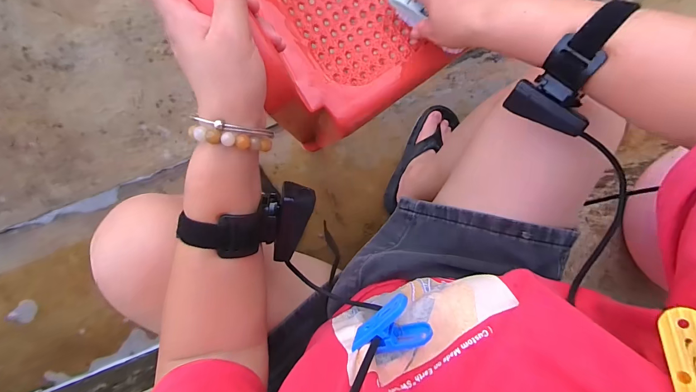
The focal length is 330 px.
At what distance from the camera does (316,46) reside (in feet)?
1.36

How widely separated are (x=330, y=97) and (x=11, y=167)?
2.291 feet

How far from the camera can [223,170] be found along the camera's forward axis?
0.24 meters

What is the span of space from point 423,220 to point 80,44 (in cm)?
73.6

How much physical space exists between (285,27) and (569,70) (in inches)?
12.00

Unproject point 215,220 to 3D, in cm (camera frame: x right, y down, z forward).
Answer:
(-9.8, 1.8, 24.6)

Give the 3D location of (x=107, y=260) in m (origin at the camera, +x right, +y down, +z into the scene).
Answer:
(-0.212, 0.057, 0.294)

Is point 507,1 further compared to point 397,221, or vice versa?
point 397,221

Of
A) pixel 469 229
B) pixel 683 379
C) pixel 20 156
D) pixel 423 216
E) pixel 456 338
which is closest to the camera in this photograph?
pixel 683 379

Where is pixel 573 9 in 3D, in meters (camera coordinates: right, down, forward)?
(0.171, -0.142, 0.253)

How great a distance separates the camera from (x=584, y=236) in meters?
0.63

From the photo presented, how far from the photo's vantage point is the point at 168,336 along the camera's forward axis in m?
0.26

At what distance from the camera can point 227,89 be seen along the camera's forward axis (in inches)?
8.55

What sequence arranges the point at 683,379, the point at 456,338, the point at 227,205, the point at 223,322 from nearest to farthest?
the point at 683,379 < the point at 456,338 < the point at 227,205 < the point at 223,322

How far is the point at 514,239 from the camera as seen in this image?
15.04 inches

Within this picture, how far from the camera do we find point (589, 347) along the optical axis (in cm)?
16.6

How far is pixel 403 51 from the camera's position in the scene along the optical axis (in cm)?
43.1

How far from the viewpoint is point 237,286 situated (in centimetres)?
27.6

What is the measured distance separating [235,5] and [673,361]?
29.3 cm

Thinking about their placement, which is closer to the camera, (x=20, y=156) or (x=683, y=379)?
(x=683, y=379)

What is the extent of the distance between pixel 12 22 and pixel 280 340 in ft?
2.66

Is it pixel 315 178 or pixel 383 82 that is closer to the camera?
pixel 383 82

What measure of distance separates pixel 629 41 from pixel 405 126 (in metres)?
0.53
